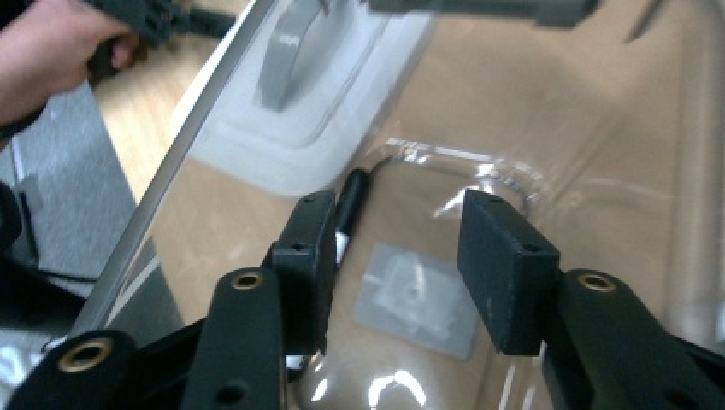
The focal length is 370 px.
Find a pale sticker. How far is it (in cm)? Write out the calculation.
Position in the image: (416, 308)
Endpoints: (408, 338), (433, 259)
Apparent span = √((433 − 408)² + (338 − 259)²) = 83 px
True span ≈ 4.9 cm
Depth = focal length × true span / apparent span = 370 × 4.9 / 83 = 21.8 cm
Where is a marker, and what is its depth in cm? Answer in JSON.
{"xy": [347, 204], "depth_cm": 24.1}
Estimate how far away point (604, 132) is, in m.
0.235
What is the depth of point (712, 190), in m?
0.208
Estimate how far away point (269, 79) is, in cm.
28.6
